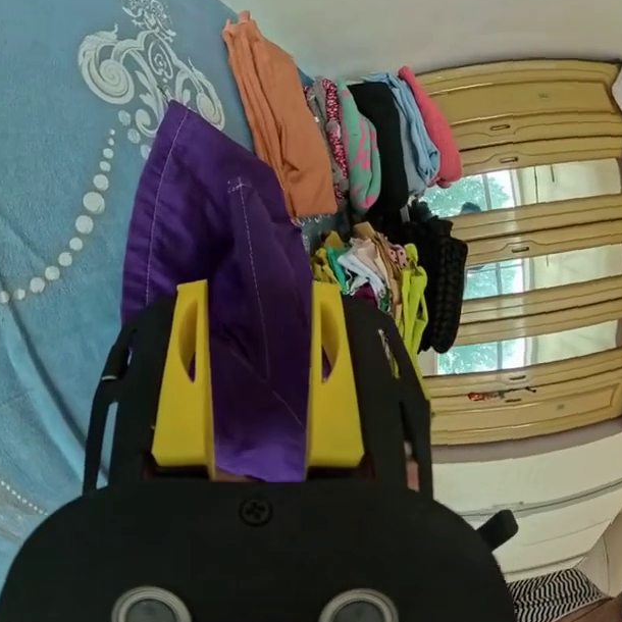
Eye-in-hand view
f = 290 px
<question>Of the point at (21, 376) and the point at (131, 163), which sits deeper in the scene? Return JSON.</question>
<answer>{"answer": "point at (131, 163)"}</answer>
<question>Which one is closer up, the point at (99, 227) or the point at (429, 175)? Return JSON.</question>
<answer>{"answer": "point at (99, 227)"}</answer>
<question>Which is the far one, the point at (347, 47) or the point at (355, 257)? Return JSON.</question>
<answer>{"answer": "point at (347, 47)"}</answer>
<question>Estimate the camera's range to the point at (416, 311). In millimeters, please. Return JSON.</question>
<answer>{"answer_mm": 623}</answer>
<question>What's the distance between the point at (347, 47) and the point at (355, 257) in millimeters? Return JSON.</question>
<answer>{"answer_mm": 904}</answer>
